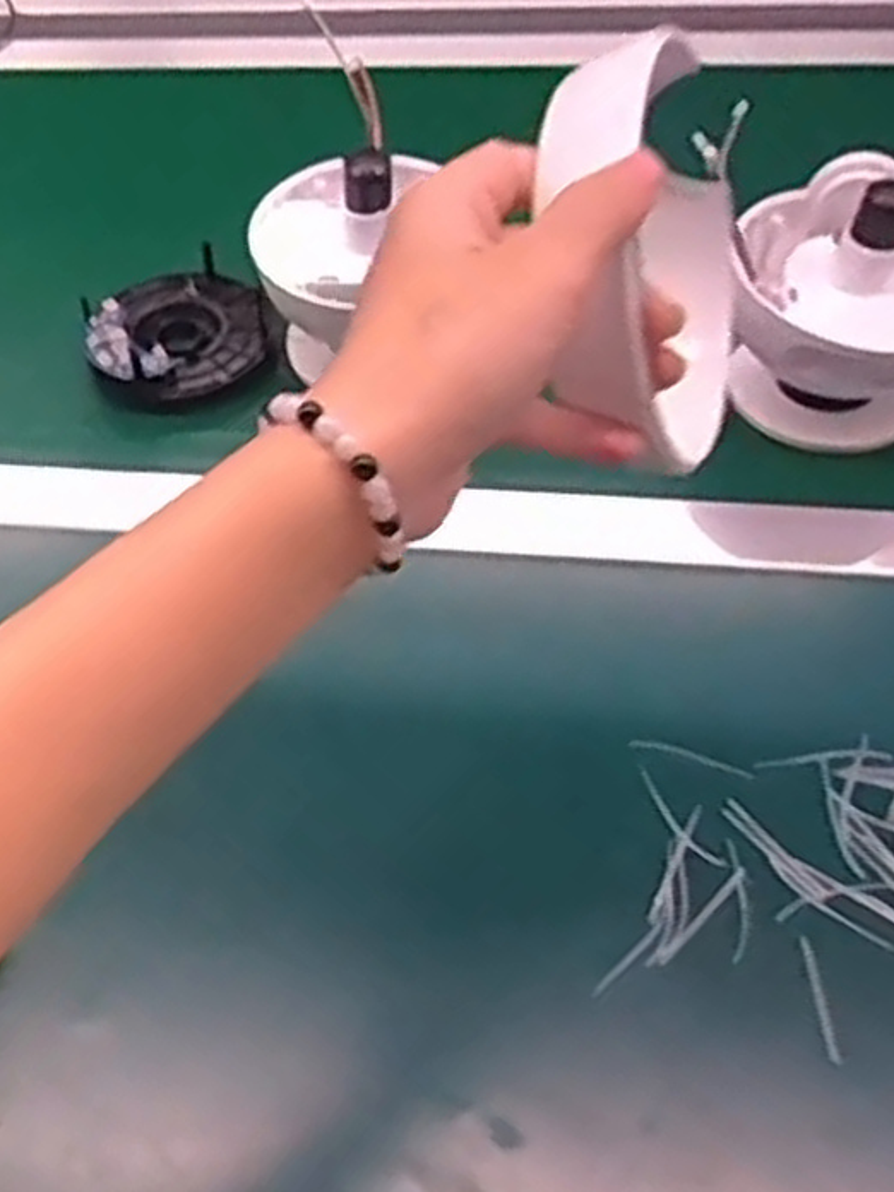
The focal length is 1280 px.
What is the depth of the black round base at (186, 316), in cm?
69.0
